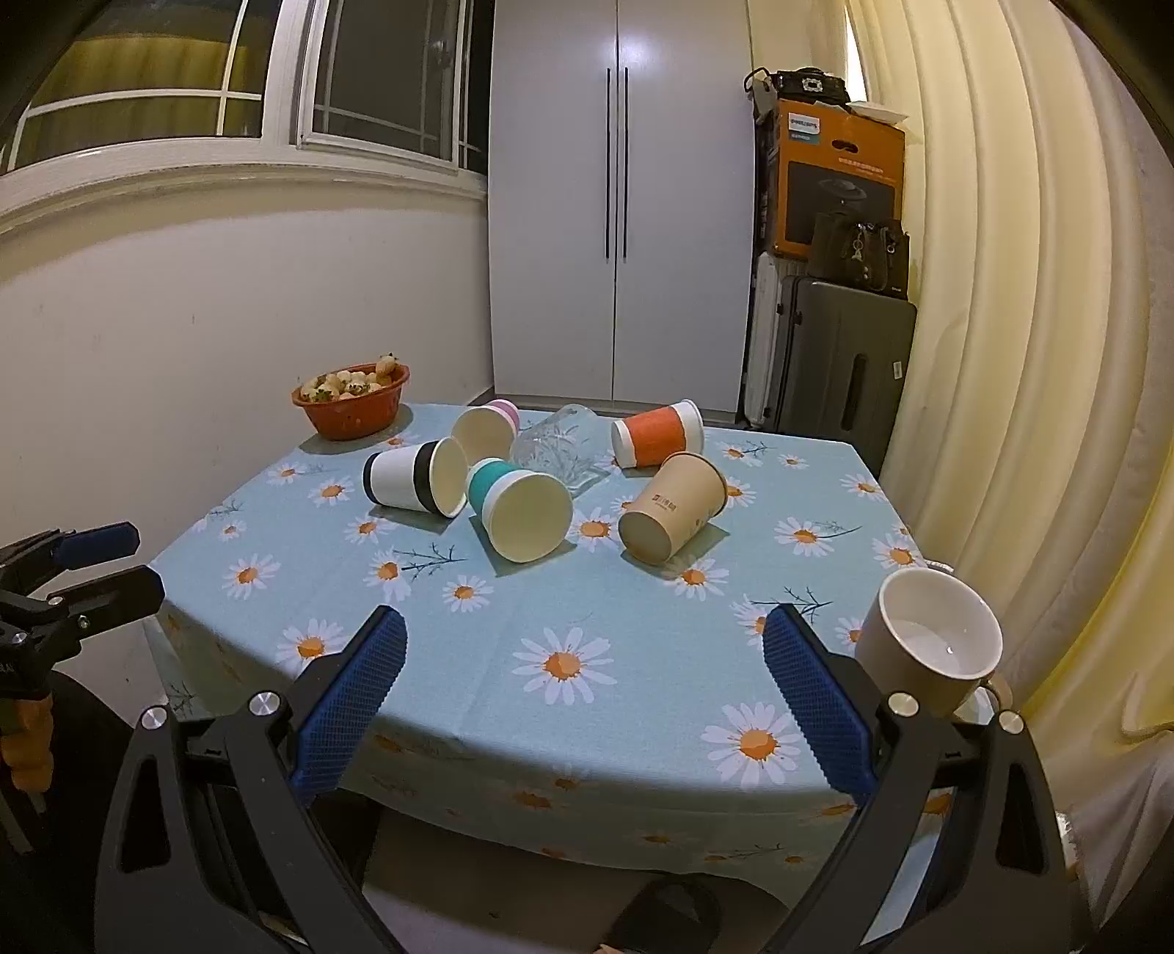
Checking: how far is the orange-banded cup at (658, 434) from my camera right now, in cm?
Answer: ~48 centimetres
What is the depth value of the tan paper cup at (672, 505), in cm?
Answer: ~35 centimetres
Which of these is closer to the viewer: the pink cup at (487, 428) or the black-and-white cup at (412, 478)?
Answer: the black-and-white cup
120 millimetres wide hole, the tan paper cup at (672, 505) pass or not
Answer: yes
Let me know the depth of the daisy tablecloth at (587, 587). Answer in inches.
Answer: ~14 inches
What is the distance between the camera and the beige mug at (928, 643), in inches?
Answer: ~9 inches
